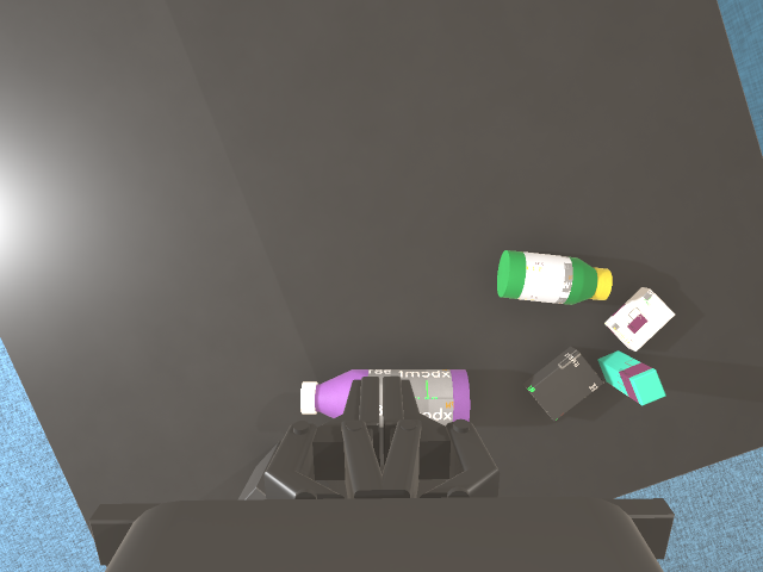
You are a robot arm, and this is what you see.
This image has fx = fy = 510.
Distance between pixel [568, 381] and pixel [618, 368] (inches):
1.8
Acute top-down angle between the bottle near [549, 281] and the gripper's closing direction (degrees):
7
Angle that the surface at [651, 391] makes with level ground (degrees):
0
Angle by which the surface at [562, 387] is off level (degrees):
0
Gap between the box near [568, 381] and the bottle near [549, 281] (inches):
1.8
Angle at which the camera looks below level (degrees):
84
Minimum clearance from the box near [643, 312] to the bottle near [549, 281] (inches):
1.1
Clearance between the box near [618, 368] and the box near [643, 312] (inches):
0.3
